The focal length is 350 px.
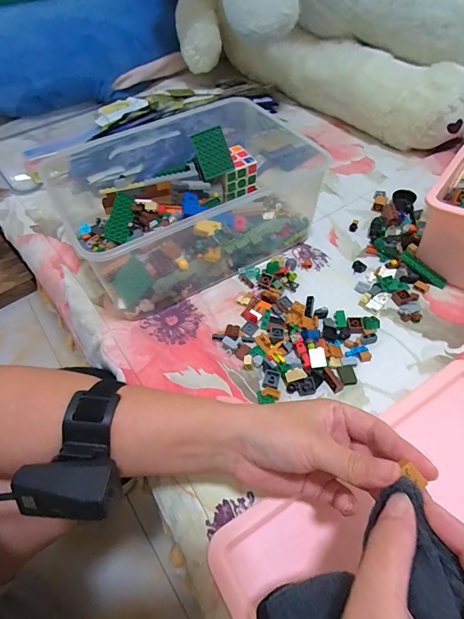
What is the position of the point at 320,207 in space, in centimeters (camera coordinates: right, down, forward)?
(13.8, -15.8, 53.9)

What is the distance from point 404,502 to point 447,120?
1.931 feet

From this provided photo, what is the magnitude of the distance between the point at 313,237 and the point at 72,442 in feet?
1.315

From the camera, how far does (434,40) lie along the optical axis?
59.1 centimetres

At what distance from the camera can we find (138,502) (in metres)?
0.718

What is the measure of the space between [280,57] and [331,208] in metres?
0.400

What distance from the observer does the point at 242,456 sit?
255 millimetres

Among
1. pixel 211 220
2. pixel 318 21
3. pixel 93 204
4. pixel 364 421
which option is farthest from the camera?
pixel 318 21

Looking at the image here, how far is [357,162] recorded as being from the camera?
605 millimetres

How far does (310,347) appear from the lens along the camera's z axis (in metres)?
0.365

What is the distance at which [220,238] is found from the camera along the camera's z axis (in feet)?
1.363

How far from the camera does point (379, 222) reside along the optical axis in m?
0.506

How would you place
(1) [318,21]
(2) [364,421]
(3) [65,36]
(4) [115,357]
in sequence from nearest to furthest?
(2) [364,421]
(4) [115,357]
(1) [318,21]
(3) [65,36]

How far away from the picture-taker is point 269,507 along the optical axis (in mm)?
288

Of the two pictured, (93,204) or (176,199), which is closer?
(176,199)

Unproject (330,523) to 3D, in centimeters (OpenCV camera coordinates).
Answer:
(8.0, 17.5, 28.4)

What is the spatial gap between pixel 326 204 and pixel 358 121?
0.240 m

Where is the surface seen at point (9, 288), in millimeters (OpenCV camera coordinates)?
(-651, -63, 1018)

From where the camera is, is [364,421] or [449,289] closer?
[364,421]

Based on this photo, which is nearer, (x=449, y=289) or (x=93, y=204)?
(x=449, y=289)

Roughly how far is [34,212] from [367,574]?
64.2cm

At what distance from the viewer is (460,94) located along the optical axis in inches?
21.23
